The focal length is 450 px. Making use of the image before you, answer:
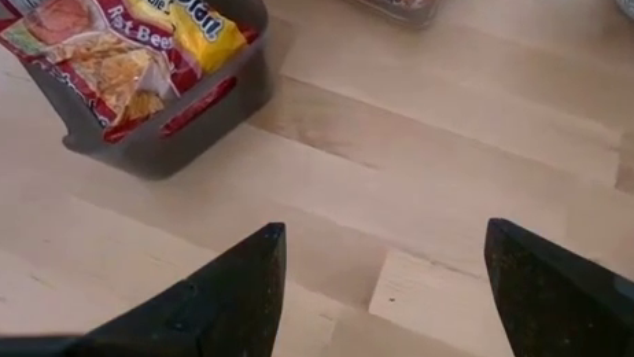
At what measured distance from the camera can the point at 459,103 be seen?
33.2 cm

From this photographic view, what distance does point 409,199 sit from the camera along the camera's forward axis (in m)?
0.31

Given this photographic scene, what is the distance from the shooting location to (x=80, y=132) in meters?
0.27

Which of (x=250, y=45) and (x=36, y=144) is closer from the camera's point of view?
(x=250, y=45)

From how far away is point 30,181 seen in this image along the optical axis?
1.095 ft

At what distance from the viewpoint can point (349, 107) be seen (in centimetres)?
33.7

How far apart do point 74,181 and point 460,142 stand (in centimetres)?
28.0

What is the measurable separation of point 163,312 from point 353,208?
253mm

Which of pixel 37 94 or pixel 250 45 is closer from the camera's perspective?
pixel 250 45

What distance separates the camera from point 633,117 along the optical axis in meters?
0.32

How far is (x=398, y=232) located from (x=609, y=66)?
218mm

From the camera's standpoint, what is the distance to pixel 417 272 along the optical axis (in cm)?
29.7

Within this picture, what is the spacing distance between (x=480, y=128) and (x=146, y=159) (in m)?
0.23

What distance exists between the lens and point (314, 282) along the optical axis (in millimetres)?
300

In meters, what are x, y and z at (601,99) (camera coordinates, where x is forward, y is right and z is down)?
(0.326, 0.219, -0.061)

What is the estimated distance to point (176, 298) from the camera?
0.226 feet

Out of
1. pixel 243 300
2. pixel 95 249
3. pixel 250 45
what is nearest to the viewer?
pixel 243 300

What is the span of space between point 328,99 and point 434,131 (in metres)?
0.08

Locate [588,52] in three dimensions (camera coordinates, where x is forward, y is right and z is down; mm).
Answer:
(338, 217, -100)

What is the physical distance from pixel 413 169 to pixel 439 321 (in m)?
0.10

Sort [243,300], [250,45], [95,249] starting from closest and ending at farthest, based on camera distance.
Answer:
[243,300] < [250,45] < [95,249]

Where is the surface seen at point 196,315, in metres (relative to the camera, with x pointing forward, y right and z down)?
(0.064, -0.016, 0.019)

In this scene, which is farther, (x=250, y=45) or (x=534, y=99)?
(x=534, y=99)
